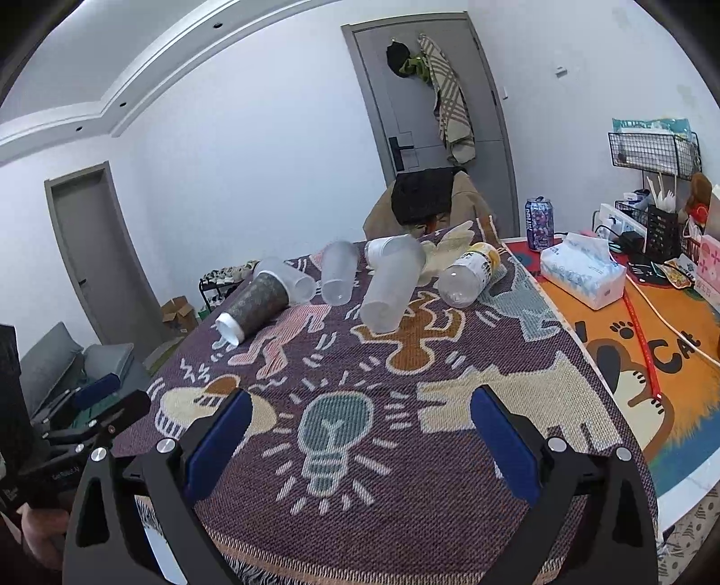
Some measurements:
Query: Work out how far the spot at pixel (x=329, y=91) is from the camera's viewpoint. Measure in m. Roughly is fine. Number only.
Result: 1.4
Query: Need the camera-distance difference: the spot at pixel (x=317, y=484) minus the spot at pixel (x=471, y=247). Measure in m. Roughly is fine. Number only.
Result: -0.2
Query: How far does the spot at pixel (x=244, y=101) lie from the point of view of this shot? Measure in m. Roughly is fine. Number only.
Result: 1.5
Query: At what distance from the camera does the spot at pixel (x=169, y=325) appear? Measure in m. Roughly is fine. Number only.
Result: 2.4
